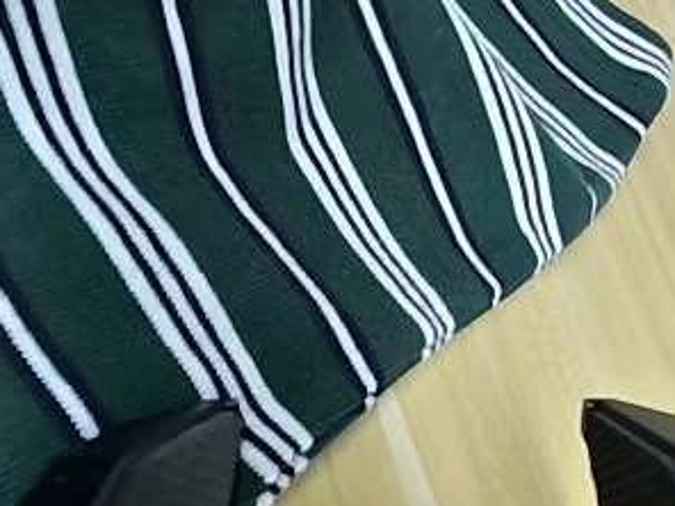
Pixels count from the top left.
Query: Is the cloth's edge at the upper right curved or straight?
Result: Curved
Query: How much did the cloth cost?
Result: The photo doesn't show what the cloth cost, so I can't tell.
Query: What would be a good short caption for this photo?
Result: Striped cloth on a wooden surface
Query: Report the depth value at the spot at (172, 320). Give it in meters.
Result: 0.104
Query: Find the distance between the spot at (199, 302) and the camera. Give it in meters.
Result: 0.107
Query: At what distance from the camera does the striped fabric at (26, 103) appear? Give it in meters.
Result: 0.106
